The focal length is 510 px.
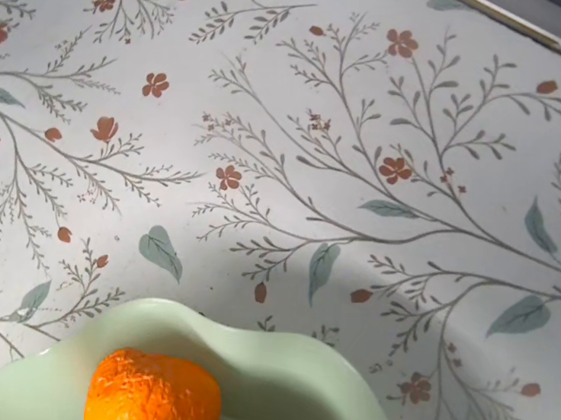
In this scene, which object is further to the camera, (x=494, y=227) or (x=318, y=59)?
(x=318, y=59)

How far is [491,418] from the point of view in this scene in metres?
0.250

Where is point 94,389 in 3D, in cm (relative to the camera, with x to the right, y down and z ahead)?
(-7.1, 6.4, 18.3)

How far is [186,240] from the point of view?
0.275 metres

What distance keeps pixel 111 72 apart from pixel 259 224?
0.430ft

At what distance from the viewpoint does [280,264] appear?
0.892 feet

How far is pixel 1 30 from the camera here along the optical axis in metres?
0.319

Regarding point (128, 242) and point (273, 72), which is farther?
point (273, 72)

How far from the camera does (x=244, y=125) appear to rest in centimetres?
29.9

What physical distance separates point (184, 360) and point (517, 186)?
0.642 feet

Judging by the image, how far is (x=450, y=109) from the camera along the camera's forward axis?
30.4 cm

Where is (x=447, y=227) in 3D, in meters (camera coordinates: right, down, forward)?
(0.083, 0.009, 0.281)

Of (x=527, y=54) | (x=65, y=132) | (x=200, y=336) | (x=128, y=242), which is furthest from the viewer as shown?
(x=527, y=54)

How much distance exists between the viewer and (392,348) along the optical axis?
0.851ft

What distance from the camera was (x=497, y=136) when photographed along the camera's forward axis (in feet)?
0.981

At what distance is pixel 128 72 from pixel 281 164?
0.363ft

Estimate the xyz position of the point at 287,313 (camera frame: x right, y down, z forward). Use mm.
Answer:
(1, 50, 263)

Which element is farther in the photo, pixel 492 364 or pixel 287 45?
pixel 287 45

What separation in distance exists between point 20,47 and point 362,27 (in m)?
0.214

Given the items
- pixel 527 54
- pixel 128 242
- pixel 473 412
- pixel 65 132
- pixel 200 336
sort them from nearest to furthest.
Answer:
1. pixel 200 336
2. pixel 473 412
3. pixel 128 242
4. pixel 65 132
5. pixel 527 54

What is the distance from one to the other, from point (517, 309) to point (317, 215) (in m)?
0.104

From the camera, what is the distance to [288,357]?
0.650 feet
